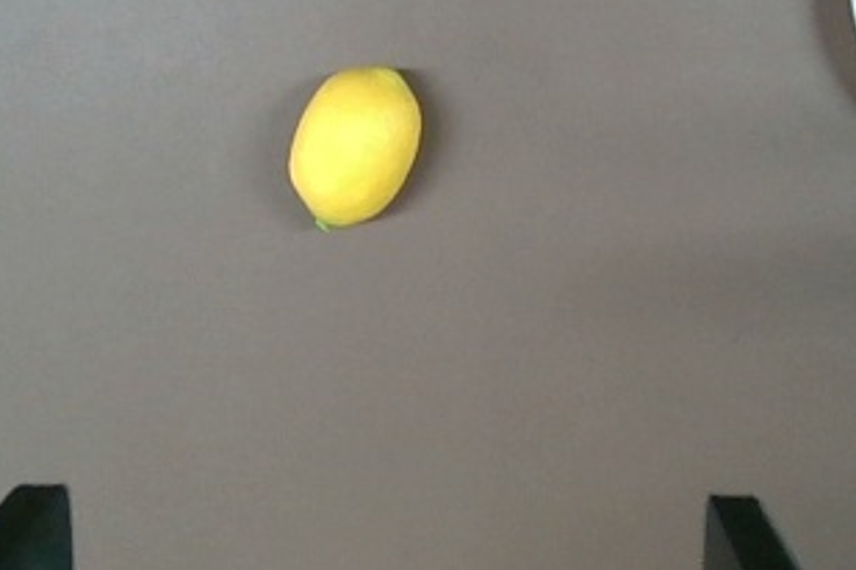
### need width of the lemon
6.1 centimeters.

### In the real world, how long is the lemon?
8.6 centimeters.

